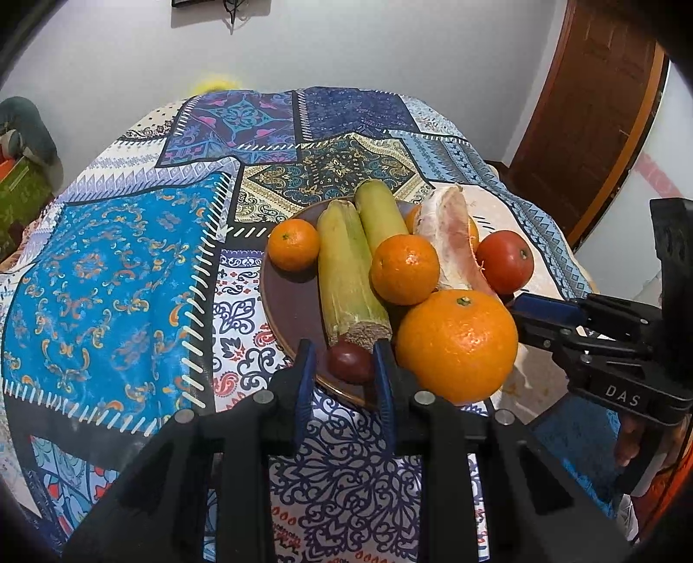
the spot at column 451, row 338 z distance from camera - 11.1 cm
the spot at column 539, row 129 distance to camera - 135.9 cm
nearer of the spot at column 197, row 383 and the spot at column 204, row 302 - the spot at column 197, row 383
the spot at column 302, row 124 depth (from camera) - 37.5 cm
